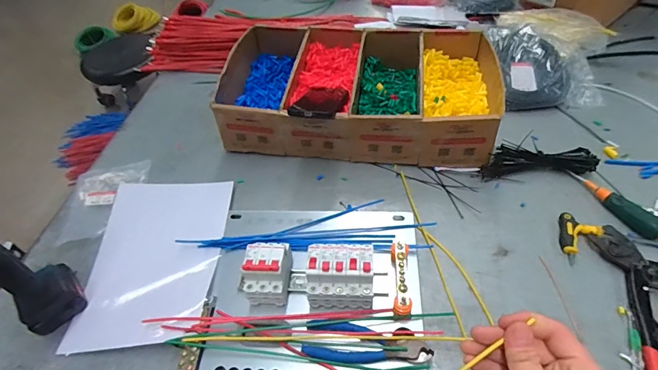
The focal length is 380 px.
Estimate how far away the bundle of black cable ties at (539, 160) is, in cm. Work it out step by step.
Edges: (481, 166), (600, 159)
Actual span ≈ 21.1 cm
Span in pixels = sqrt((600 - 481)^2 + (166 - 159)^2) = 119 px
Distance = focal length * actual span / span in pixels = 380 * 21.1 / 119 = 67.4 cm
